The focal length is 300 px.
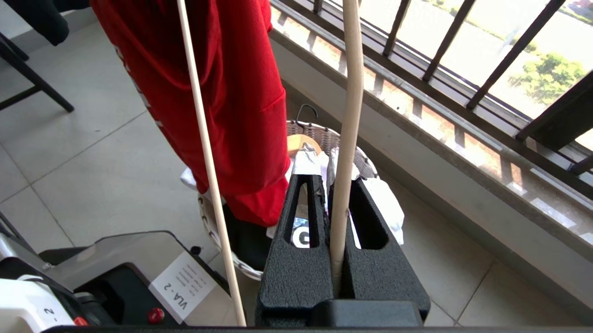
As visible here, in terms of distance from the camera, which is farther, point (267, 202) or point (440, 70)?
point (440, 70)

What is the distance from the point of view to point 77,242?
36.02 inches

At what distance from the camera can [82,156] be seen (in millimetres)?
1050

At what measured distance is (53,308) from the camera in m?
0.382

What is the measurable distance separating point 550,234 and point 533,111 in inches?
11.96

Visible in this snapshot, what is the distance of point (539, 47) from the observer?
63.2 centimetres

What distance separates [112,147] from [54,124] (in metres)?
0.259

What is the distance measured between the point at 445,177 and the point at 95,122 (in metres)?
1.231

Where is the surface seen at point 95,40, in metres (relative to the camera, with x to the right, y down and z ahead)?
(-0.898, -0.556, 1.319)

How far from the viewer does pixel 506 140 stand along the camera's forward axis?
0.732 meters

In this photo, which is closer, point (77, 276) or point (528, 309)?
point (77, 276)

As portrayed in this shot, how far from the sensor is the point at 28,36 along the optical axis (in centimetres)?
125.7

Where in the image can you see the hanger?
(347, 116)

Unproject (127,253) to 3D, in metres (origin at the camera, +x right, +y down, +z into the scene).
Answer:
(-0.367, 0.189, 0.640)

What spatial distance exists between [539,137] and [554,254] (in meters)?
0.310

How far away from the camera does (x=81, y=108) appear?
3.765 ft

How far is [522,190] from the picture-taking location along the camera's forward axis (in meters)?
0.720

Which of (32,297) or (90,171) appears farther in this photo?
(90,171)
